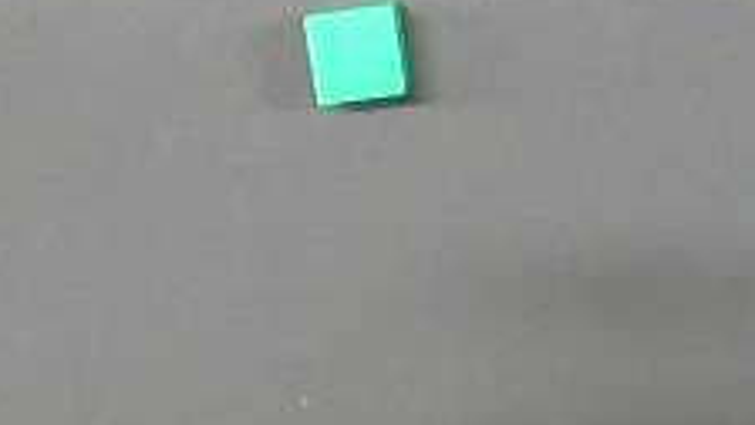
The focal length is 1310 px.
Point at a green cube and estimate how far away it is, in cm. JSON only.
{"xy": [358, 45], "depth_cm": 51.6}
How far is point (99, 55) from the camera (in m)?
0.55
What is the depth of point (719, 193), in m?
0.56
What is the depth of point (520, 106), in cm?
55.2
